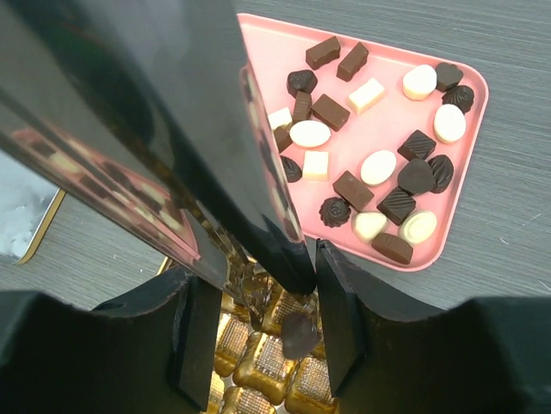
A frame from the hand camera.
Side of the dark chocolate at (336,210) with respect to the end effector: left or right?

From what I can see, right.

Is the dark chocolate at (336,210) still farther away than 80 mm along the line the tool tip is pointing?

Yes

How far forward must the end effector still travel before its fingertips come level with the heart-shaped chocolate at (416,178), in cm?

Estimated 13.5 cm.

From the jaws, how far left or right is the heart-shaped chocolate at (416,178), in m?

It's 0.129 m right.

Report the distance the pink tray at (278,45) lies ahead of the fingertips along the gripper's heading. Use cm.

Roughly 30.6 cm.

